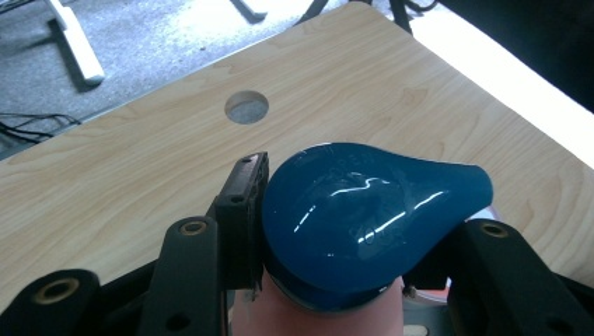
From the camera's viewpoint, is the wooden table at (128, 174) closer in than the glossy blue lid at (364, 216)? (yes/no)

no

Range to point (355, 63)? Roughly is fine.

Approximately 38 centimeters.

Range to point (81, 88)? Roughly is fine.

About 116 centimeters.

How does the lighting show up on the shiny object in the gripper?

Bright white reflections show on its smooth surface.

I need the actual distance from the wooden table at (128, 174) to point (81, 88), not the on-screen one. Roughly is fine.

roughly 113 centimeters

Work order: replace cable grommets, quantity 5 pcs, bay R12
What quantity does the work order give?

5 pcs

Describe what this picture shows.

A black gripper is around a glossy blue, teardrop-shaped object with a pinkish part below it, above a light tabletop with a round hole in it.

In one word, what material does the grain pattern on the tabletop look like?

Wood

